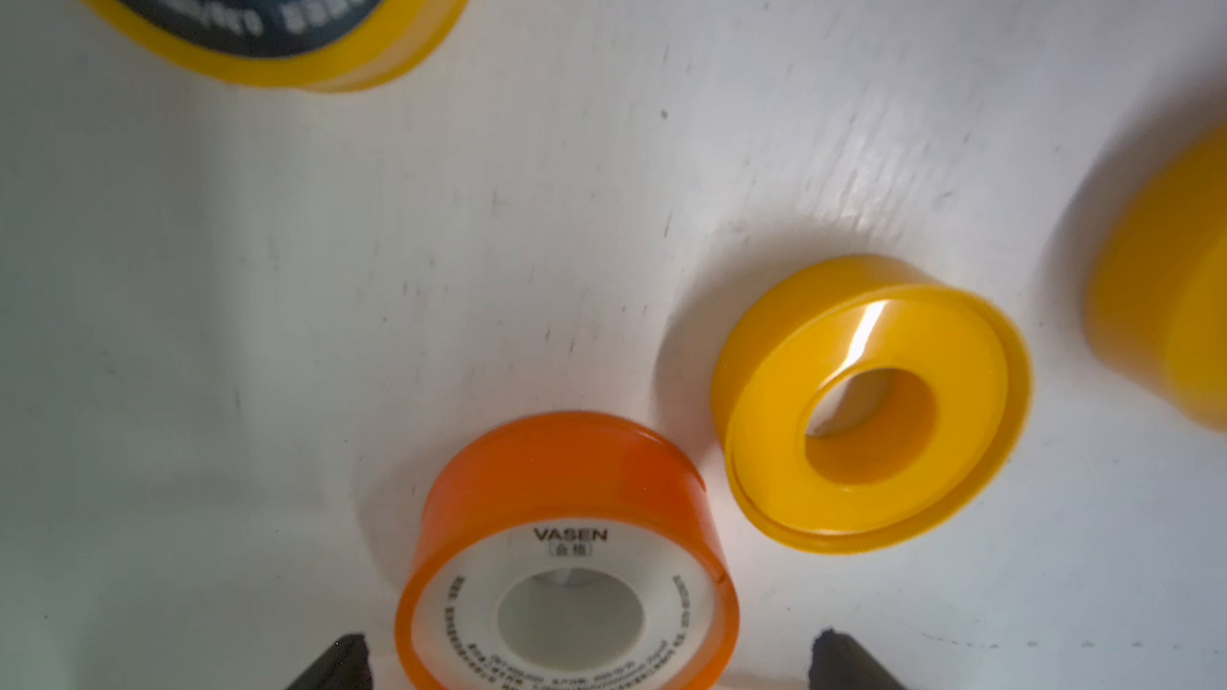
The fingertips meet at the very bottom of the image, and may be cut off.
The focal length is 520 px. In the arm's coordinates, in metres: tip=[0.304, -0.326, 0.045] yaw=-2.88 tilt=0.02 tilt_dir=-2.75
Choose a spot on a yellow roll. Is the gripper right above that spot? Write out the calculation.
Yellow roll: pixel (870, 401)
Spot straight below the gripper: (609, 578)
Gap right in the image ≈ 0.057 m
Gap up in the image ≈ 0.031 m
Image right, in the arm's axes = (cos(yaw), sin(yaw)) = (cos(-2.88), sin(-2.88)) = (-0.966, -0.259)
Image up, in the arm's axes = (-sin(yaw), cos(yaw)) = (0.259, -0.966)
Move = gap right * image right + gap up * image up = 0.057 * (-0.966, -0.259) + 0.031 * (0.259, -0.966) = (-0.047, -0.045) m
New position = tip + move = (0.304, -0.326) + (-0.047, -0.045) = (0.257, -0.371) m
Length of the move = sqrt((-0.047)^2 + (-0.045)^2) = 0.065 m
Lined up (within 0.02 m)? 0.065 >= 0.02, so no
